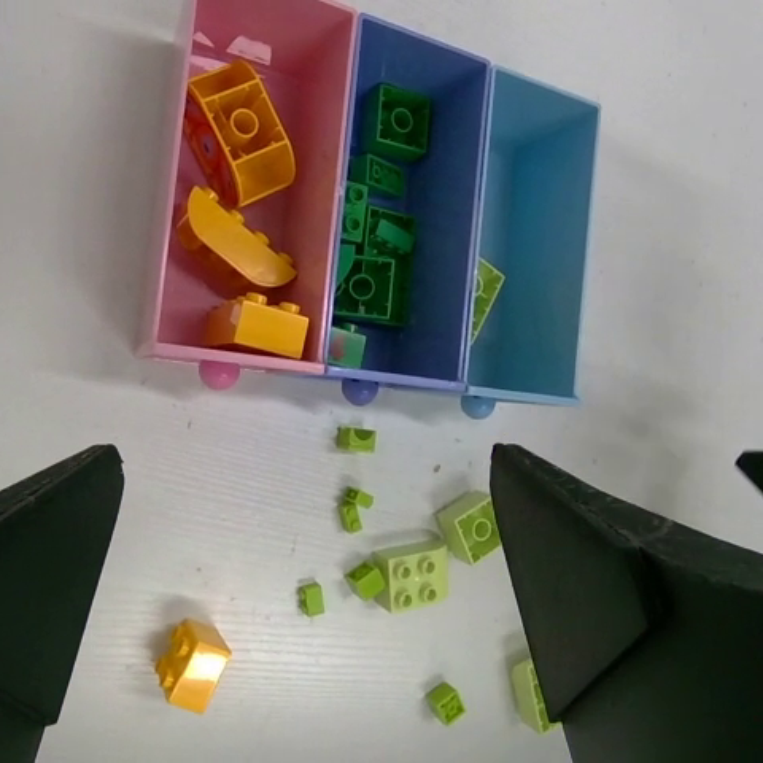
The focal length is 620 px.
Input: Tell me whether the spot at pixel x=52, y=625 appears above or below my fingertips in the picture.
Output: The spot at pixel x=52, y=625 appears below the fingertips in the picture.
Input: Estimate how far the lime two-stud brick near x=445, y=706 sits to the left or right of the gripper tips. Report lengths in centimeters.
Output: That's 7.9 cm to the right.
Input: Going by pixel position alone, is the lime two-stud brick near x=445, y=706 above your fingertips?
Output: No.
